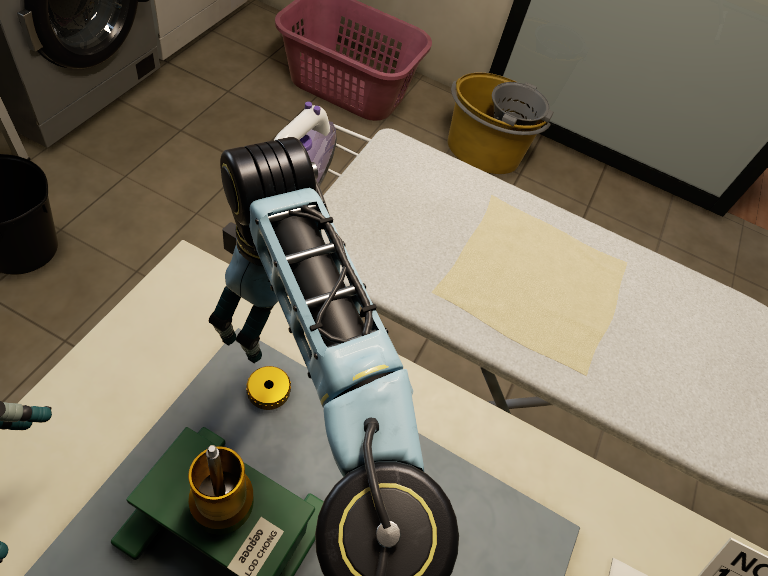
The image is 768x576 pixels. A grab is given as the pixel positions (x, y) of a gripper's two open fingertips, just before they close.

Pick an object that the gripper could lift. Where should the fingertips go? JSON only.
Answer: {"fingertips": [[239, 390], [297, 389]]}

